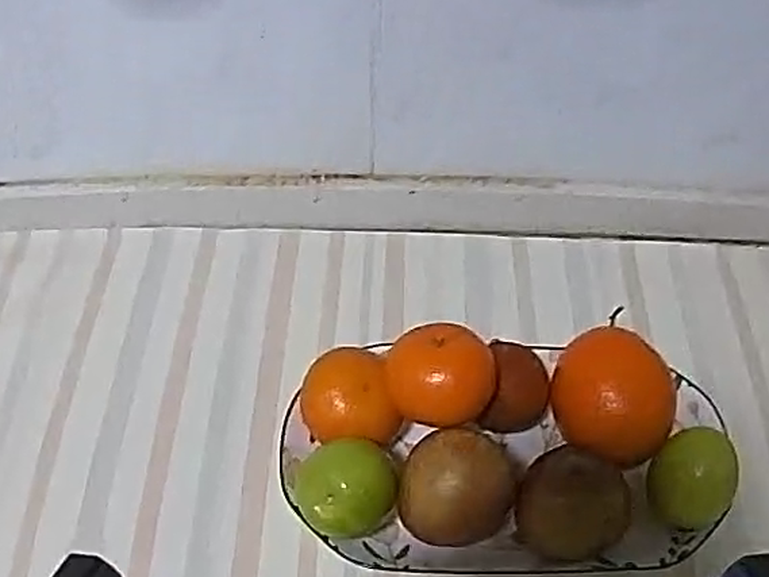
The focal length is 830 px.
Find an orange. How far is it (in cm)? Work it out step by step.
Location: (445, 373)
Endpoints: (387, 374), (496, 374)
Apparent size = 496 - 387 = 109 px
Physical size ~ 5.9 cm
Distance = focal length * physical size / apparent size = 830 * 5.9 / 109 = 44.9 cm
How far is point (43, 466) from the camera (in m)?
0.489
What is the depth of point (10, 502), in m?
0.472
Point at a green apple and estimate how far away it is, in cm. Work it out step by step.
Location: (346, 484)
Endpoints: (292, 488), (396, 488)
Apparent size = 396 - 292 = 104 px
Physical size ~ 5.5 cm
Distance = focal length * physical size / apparent size = 830 * 5.5 / 104 = 43.9 cm
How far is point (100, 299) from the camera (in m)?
0.579
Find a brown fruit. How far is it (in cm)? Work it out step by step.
Location: (452, 496)
Endpoints: (456, 429), (456, 546)
Apparent size = 546 - 429 = 117 px
Physical size ~ 6.2 cm
Distance = focal length * physical size / apparent size = 830 * 6.2 / 117 = 44.0 cm
